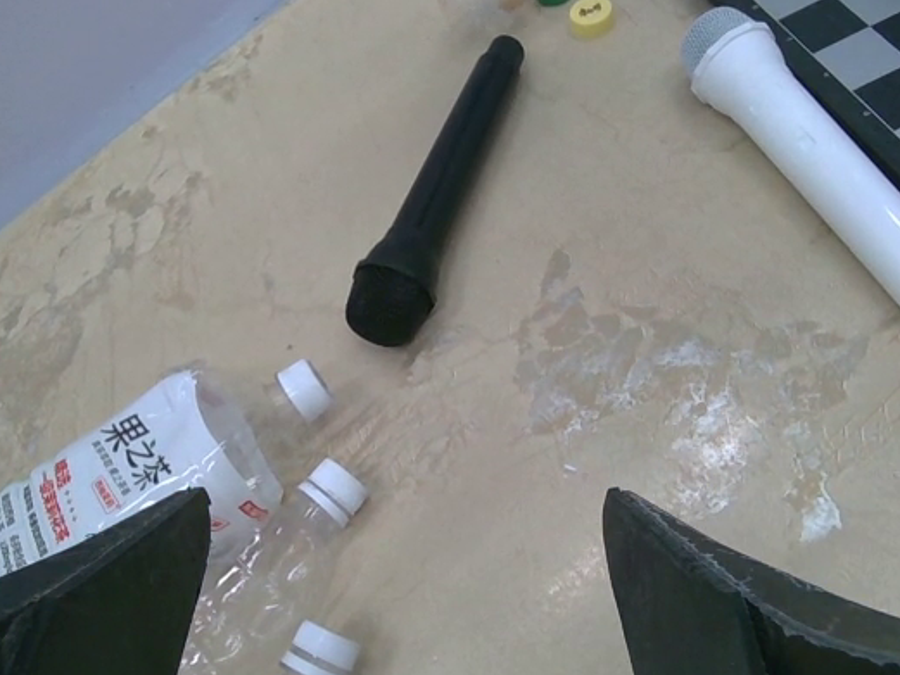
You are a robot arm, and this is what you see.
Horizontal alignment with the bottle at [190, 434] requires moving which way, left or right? Left.
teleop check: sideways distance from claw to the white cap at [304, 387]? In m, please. Should be 0.060 meters left.
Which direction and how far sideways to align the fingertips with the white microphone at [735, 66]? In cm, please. It comes to 17.5 centimeters right.
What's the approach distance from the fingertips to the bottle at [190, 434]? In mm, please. Estimated 119 millimeters.
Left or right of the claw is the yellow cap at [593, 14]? Hmm, right.
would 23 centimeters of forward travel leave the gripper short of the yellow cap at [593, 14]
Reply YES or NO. YES
